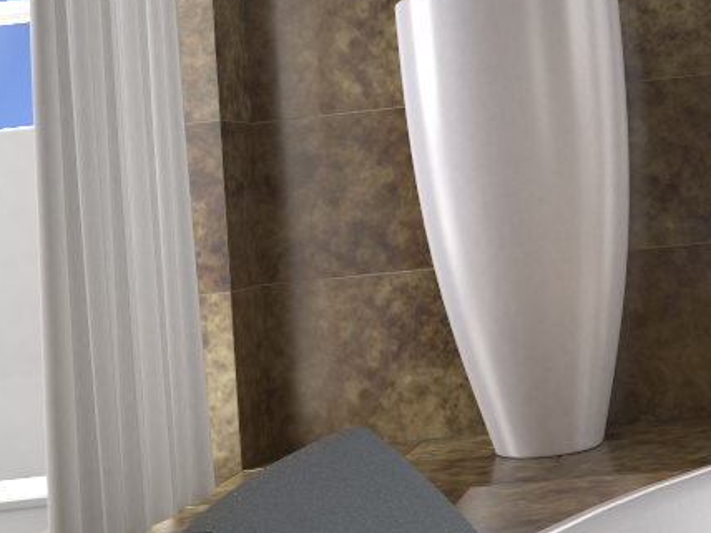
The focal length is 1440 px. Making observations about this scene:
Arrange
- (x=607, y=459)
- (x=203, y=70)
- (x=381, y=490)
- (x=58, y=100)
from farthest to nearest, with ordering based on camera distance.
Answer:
(x=203, y=70) > (x=607, y=459) > (x=58, y=100) > (x=381, y=490)

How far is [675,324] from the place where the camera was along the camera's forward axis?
3.07 meters

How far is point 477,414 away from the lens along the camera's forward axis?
126 inches

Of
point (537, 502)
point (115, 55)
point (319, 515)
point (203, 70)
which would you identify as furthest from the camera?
point (203, 70)

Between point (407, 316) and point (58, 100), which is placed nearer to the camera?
point (58, 100)

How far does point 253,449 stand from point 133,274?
765 millimetres

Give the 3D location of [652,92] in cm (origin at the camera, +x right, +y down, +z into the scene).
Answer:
(63, -37, 305)

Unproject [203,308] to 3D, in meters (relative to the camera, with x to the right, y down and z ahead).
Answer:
(-0.31, 0.08, 3.12)

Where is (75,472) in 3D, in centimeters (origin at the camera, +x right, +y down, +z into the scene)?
(-40, 28, 226)

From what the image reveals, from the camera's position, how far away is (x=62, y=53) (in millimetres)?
2274

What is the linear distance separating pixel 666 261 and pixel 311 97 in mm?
866

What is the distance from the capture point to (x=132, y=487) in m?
2.46

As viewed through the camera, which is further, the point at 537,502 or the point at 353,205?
the point at 353,205

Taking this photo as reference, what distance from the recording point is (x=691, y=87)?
9.94ft

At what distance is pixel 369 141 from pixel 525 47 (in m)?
0.62

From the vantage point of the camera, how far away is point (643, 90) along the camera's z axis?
3055 millimetres

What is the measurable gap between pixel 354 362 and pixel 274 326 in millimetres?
196

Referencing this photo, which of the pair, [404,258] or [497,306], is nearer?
[497,306]

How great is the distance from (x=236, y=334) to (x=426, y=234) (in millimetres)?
447

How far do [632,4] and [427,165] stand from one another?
63cm

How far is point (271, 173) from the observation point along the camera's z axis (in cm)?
328

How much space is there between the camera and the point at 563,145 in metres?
2.70

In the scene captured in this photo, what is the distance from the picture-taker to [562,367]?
2.78m
